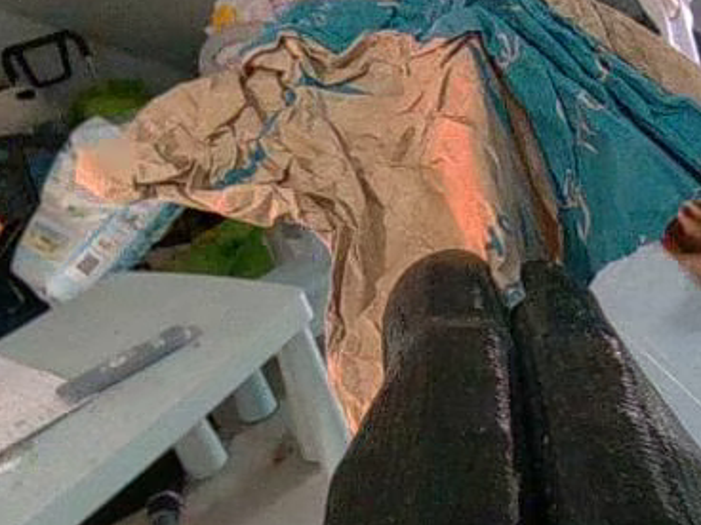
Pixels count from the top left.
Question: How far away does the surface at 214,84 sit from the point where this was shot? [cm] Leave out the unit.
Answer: 15.9

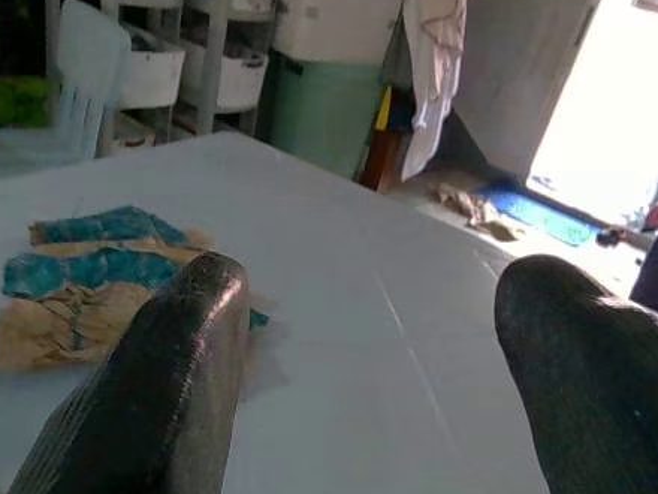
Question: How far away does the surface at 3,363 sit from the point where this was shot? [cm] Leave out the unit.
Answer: 26.0

